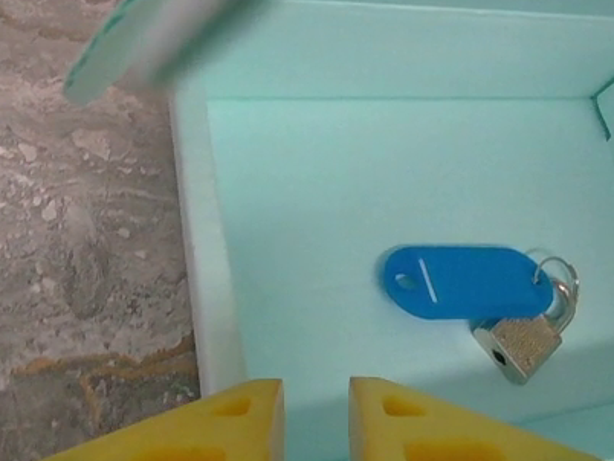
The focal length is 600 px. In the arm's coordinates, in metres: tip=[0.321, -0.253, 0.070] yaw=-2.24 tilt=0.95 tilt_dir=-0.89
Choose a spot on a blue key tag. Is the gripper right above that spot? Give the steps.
Blue key tag: at (460, 281)
Going straight down, the gripper lands at: (249, 436)
Gap right in the image ≈ 0.053 m
Gap up in the image ≈ 0.039 m
Image right, in the arm's axes = (cos(yaw), sin(yaw)) = (cos(-2.24), sin(-2.24)) = (-0.620, -0.784)
Image up, in the arm's axes = (-sin(yaw), cos(yaw)) = (0.784, -0.620)
Move = gap right × image right + gap up × image up = 0.053 × (-0.620, -0.784) + 0.039 × (0.784, -0.620) = (-0.002, -0.066) m
Target = tip + move = (0.321, -0.253) + (-0.002, -0.066) = (0.319, -0.319) m
Length of the move = √((-0.002)² + (-0.066)²) = 0.066 m
Lined up (within 0.02 m)? 0.066 ≥ 0.02, so no
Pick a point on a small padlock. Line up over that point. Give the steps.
Small padlock: at (518, 345)
Going straight down, the gripper lands at: (249, 436)
Gap right in the image ≈ 0.070 m
Gap up in the image ≈ 0.025 m
Image right, in the arm's axes = (cos(yaw), sin(yaw)) = (cos(-2.24), sin(-2.24)) = (-0.620, -0.784)
Image up, in the arm's axes = (-sin(yaw), cos(yaw)) = (0.784, -0.620)
Move = gap right × image right + gap up × image up = 0.070 × (-0.620, -0.784) + 0.025 × (0.784, -0.620) = (-0.024, -0.070) m
Target = tip + move = (0.321, -0.253) + (-0.024, -0.070) = (0.297, -0.323) m
Length of the move = √((-0.024)² + (-0.070)²) = 0.074 m
Lined up before the move (within 0.02 m)? 0.074 ≥ 0.02, so no
